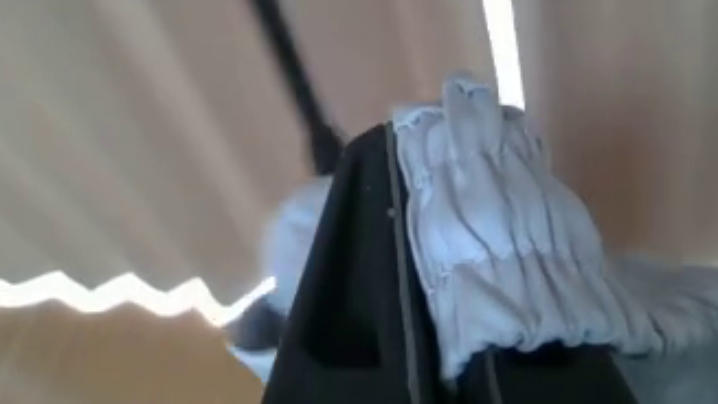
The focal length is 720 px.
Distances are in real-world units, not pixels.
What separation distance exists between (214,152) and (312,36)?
0.988 feet

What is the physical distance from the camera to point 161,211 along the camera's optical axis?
3.924ft

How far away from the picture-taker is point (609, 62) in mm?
743

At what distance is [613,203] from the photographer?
93.1 centimetres

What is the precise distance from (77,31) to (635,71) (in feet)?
2.146

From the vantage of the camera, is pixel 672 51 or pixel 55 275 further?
pixel 55 275

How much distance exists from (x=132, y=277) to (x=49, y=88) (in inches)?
21.78

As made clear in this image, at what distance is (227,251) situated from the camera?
127.7cm

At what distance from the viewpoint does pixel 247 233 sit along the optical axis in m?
1.213

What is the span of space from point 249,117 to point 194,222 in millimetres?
321

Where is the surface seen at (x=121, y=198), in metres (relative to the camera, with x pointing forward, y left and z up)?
(1.182, 0.391, 0.007)

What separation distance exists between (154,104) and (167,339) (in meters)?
0.647

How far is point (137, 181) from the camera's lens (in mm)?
1129

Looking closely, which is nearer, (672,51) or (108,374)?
(672,51)

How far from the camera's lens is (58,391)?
4.849 feet

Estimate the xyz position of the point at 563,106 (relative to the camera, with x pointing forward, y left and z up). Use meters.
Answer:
(0.803, -0.229, 0.108)

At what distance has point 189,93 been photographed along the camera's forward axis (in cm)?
93.0

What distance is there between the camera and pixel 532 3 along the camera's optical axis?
2.242ft

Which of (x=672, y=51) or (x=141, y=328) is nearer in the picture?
(x=672, y=51)

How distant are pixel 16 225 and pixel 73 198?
0.203 metres

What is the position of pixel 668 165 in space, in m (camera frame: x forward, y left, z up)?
(0.851, -0.368, 0.044)
